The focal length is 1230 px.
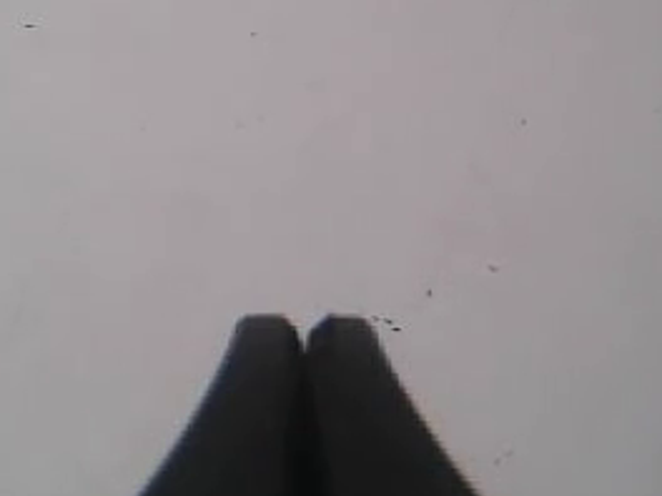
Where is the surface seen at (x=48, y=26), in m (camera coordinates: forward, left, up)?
(0.454, 0.106, 0.083)

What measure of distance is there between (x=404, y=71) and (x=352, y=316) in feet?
0.38

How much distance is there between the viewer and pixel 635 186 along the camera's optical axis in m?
0.38

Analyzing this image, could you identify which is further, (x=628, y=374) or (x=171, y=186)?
(x=171, y=186)

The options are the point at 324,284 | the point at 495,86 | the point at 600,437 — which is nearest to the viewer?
the point at 600,437

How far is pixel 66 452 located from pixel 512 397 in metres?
0.11

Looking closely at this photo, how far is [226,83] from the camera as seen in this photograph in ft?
1.39

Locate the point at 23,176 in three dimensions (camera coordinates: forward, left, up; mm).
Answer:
(394, 99, 23)

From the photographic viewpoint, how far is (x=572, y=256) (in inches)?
13.97

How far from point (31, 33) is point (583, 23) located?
0.20 m

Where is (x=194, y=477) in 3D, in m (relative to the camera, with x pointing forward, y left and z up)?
(0.089, 0.010, -0.016)

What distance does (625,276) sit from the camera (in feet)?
1.14

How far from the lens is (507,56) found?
426 mm

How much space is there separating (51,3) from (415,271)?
0.655 feet

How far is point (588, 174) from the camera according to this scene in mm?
379

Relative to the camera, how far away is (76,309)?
351 millimetres

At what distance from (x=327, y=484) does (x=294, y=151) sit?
1.010 ft

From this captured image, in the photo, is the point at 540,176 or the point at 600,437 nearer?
the point at 600,437

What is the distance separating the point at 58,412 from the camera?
325 mm

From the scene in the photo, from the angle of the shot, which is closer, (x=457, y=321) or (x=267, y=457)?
(x=267, y=457)

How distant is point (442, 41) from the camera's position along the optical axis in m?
0.43

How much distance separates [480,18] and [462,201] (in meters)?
0.10

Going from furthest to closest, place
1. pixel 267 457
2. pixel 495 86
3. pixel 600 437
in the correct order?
pixel 495 86 → pixel 600 437 → pixel 267 457
